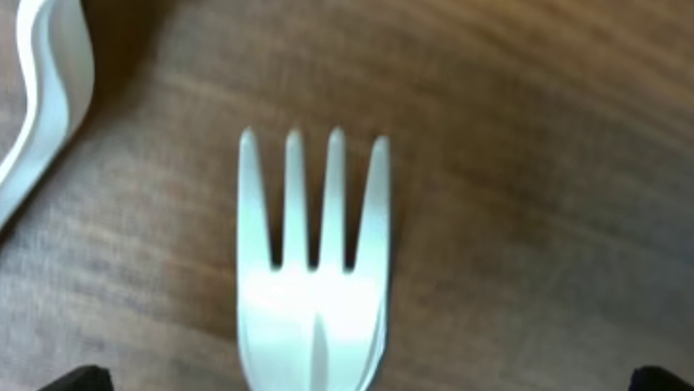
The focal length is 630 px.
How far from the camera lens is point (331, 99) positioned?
10.5 centimetres

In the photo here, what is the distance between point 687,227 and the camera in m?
0.113

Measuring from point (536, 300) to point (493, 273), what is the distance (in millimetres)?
10

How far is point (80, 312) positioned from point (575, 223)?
0.091m

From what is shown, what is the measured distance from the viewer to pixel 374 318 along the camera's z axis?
11.4cm

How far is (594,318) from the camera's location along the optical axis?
118mm

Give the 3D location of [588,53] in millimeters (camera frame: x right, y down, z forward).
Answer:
(41, -24, 103)

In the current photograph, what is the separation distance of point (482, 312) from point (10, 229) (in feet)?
0.280

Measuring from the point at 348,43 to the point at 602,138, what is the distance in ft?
0.155

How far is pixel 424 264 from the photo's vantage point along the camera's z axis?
11.4cm

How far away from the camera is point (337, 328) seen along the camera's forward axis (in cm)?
11.4

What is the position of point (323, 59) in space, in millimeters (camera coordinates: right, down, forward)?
(-4, -22, 103)

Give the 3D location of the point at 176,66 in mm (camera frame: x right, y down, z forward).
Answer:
(-28, -21, 103)

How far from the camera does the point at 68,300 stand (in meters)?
0.115

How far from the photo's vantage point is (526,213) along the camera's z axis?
112 millimetres

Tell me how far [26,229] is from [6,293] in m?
0.013

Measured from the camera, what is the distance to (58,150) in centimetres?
10.7

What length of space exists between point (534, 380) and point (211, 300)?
64 mm
